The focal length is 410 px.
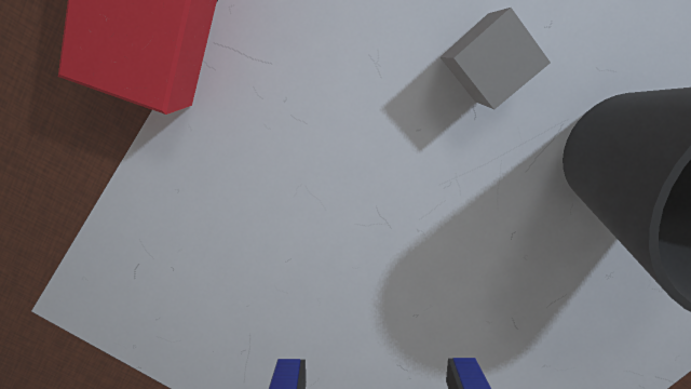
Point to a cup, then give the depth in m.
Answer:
(638, 177), 0.141 m

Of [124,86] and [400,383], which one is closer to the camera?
[124,86]

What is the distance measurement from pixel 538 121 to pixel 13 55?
0.839 ft

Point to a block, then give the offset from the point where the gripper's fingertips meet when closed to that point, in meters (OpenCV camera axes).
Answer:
(495, 58), offset (0.051, -0.111, 0.037)

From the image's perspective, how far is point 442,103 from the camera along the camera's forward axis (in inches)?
7.94

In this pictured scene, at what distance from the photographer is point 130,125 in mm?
207

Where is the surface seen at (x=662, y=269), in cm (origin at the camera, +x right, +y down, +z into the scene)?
(10.5, 2.5, 13.7)

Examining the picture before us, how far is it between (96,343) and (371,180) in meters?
0.195

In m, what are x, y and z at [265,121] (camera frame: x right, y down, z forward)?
(-0.040, -0.036, 0.205)

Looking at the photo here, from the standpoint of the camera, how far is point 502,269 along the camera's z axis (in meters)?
0.231

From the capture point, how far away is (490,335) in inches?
9.69

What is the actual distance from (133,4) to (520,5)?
0.164 metres

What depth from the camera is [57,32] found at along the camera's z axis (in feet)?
0.634

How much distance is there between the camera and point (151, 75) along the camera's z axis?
166 mm

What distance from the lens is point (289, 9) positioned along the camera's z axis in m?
0.188

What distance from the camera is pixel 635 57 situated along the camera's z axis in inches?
7.64

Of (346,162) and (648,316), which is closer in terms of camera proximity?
(346,162)

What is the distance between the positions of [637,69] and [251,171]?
194 millimetres

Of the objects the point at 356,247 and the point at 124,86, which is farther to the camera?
the point at 356,247
